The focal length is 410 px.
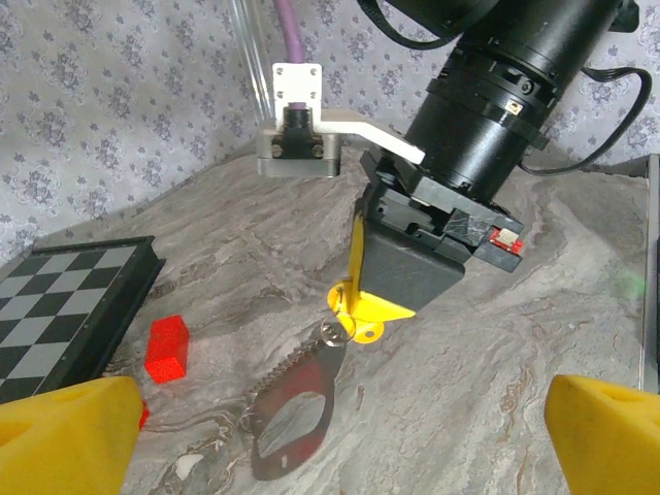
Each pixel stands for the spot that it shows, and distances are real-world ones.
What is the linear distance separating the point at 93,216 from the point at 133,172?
0.101 meters

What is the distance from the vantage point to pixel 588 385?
0.081 meters

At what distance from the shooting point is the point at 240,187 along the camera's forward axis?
710mm

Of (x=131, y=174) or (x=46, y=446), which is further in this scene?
(x=131, y=174)

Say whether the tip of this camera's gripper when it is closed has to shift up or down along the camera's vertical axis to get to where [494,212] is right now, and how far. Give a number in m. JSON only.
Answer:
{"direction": "up", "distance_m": 0.050}

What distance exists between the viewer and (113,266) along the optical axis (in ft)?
1.604

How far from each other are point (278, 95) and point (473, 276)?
33.9 cm

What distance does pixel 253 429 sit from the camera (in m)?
0.335

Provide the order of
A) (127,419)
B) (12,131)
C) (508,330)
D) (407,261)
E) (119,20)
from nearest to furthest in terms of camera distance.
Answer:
(127,419) → (407,261) → (508,330) → (12,131) → (119,20)

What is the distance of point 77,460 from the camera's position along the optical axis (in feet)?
0.243

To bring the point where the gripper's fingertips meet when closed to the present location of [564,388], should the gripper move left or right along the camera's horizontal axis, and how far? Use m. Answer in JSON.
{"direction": "right", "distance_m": 0.048}

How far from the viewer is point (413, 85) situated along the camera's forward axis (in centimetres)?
73.3

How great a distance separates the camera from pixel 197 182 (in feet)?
2.467

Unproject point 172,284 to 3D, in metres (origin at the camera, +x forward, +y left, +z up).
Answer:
(0.512, 0.206, -0.045)

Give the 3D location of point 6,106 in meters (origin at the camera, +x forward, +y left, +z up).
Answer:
(0.536, 0.440, 0.190)

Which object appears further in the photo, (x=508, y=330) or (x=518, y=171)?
(x=518, y=171)

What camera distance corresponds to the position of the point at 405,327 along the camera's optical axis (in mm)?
400

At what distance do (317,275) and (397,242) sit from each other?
289mm

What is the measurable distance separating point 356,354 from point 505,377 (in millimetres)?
132

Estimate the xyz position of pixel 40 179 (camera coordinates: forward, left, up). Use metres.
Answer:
(0.585, 0.430, 0.100)

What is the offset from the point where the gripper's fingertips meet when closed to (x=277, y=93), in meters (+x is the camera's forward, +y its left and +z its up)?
(0.076, 0.025, 0.100)

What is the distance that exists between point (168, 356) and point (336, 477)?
0.189 metres

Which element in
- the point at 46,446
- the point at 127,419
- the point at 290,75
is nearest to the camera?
the point at 46,446

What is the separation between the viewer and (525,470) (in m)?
0.280

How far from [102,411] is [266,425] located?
0.278m

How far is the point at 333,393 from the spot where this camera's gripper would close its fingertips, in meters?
0.274

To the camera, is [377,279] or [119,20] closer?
[377,279]
